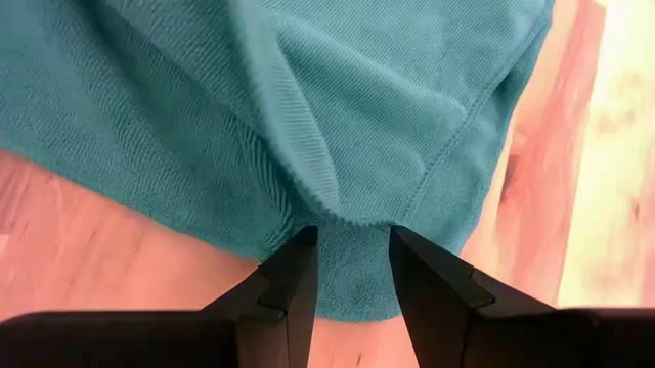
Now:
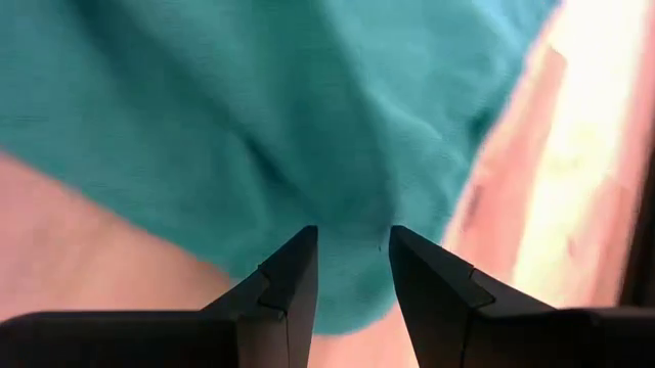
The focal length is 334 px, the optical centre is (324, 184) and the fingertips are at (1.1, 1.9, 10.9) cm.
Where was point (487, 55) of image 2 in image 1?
[507, 16]
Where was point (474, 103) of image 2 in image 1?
[497, 67]
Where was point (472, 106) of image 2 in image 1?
[495, 70]
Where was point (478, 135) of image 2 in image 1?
[507, 102]
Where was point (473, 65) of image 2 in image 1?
[492, 28]
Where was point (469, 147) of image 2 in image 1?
[498, 116]
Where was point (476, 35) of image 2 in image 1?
out of view
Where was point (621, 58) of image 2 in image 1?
out of view
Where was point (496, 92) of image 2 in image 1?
[522, 52]
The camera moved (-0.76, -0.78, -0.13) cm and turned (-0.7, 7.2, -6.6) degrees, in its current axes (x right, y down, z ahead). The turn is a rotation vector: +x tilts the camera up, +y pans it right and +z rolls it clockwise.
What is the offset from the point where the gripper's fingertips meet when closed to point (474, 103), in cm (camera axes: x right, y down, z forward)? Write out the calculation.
In image 1: (497, 67)
Lens distortion: small
Corrected for the turn = (497, 67) rotated by (0.7, -7.2, 6.6) degrees = (459, 86)
Parallax in y = 86 − 103 = -17 px
Pixels from centre = 86 − 184 = -98 px
Depth = (focal length × move down − pixels from centre × move ahead) / parallax = (334 × (-0.78) − (-98) × (-0.13)) / (-17) = (-260.52 − 12.74) / (-17) = -273.26 / (-17) = 16.1 cm
Right of the camera = (x − centre x) × depth / focal length = (474 − 324) × 16.1 / 334 = 7.2 cm
Down from the camera = (y − centre y) × depth / focal length = (103 − 184) × 16.1 / 334 = -3.9 cm
From the fingertips = (right, down, depth) − fingertips = (7.2, -3.9, 16.1) − (1.1, 1.9, 10.9) = (6.1, -5.8, 5.2) cm
Between the fingers? no
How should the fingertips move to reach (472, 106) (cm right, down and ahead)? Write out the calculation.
In image 1: (495, 70)
Lens distortion: small
Corrected for the turn = (495, 70) rotated by (0.7, -7.2, 6.6) degrees = (457, 89)
Parallax in y = 89 − 106 = -17 px
Pixels from centre = 89 − 184 = -95 px
Depth = (focal length × move down − pixels from centre × move ahead) / parallax = (334 × (-0.78) − (-95) × (-0.13)) / (-17) = (-260.52 − 12.35) / (-17) = -272.87 / (-17) = 16.1 cm
Right of the camera = (x − centre x) × depth / focal length = (472 − 324) × 16.1 / 334 = 7.1 cm
Down from the camera = (y − centre y) × depth / focal length = (106 − 184) × 16.1 / 334 = -3.8 cm
From the fingertips = (right, down, depth) − fingertips = (7.1, -3.8, 16.1) − (1.1, 1.9, 10.9) = (6.0, -5.7, 5.2) cm
Between the fingers? no
